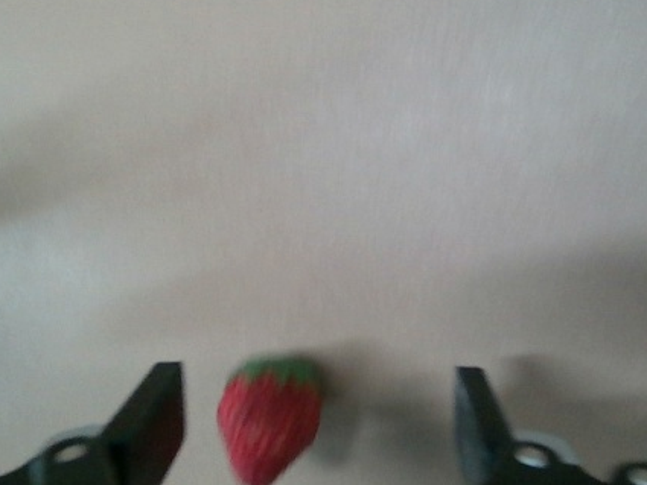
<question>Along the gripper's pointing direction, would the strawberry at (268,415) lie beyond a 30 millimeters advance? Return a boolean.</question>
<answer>False</answer>
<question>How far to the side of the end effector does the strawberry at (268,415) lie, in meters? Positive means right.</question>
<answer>-0.018</answer>
